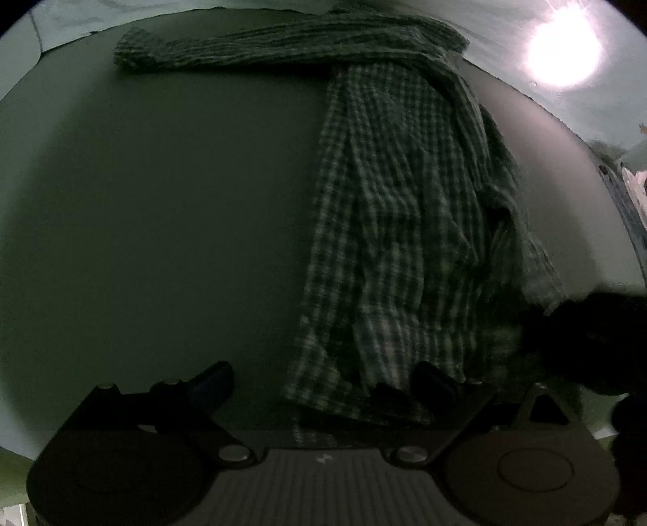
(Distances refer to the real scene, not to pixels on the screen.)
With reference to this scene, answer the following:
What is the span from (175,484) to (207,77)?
1.287ft

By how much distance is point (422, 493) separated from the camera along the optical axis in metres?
0.05

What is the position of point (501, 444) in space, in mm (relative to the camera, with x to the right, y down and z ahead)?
(42, 37, 57)

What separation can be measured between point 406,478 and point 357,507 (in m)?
0.01

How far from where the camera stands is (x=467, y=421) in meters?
0.07

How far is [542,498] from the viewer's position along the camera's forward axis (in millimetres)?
37

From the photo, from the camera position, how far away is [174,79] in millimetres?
267

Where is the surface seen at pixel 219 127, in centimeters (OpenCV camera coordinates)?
(-10.5, -15.8, 24.8)

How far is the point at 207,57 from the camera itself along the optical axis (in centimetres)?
27.5

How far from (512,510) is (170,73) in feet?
1.51

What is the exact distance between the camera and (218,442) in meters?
0.06

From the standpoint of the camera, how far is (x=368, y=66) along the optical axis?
285 mm

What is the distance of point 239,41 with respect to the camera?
1.005 ft

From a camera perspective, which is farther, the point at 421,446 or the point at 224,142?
the point at 224,142

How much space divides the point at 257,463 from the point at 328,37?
455mm

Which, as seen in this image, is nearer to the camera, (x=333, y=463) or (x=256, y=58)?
(x=333, y=463)

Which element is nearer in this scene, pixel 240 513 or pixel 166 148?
pixel 240 513
